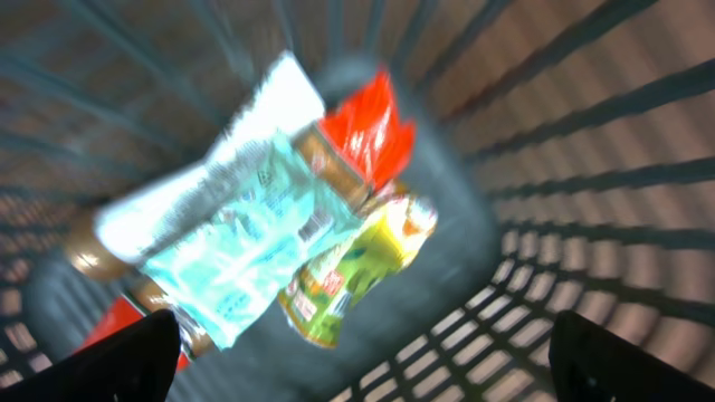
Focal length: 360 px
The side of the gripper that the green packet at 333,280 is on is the left.
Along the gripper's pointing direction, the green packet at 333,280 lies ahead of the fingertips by 13 cm.
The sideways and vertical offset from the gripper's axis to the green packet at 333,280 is 2 cm left and 9 cm down.
